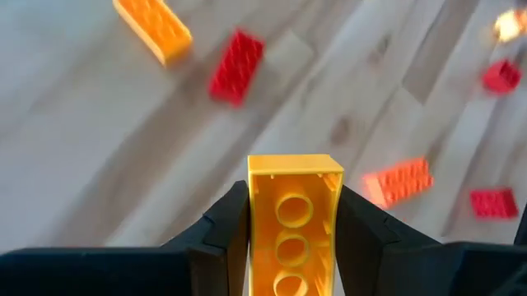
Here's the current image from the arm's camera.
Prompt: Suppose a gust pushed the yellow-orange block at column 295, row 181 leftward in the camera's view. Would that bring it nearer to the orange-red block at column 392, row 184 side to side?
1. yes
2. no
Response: 2. no

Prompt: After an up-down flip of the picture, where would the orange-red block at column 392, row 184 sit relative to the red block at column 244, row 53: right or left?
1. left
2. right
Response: 2. right

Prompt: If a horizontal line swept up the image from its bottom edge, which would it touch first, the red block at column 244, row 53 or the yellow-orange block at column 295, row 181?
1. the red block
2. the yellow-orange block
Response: 2. the yellow-orange block

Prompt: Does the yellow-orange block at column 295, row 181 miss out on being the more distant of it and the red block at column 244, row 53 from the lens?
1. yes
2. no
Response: 1. yes

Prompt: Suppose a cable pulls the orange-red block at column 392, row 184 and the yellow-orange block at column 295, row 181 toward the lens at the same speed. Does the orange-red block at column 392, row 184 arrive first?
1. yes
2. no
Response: 2. no

